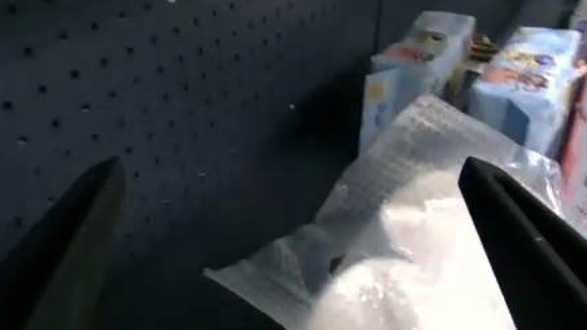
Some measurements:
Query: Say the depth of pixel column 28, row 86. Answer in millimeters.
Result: 284 millimetres or so.
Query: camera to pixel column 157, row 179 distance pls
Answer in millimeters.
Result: 391 millimetres from the camera.
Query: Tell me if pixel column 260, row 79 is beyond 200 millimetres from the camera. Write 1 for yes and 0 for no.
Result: 1
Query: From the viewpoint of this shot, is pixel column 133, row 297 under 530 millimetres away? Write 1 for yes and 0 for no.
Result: 1
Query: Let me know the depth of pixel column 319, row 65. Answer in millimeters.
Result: Close to 611 millimetres.
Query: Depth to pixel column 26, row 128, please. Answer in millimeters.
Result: Approximately 286 millimetres.
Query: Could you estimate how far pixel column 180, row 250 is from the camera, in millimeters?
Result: I'd estimate 406 millimetres.
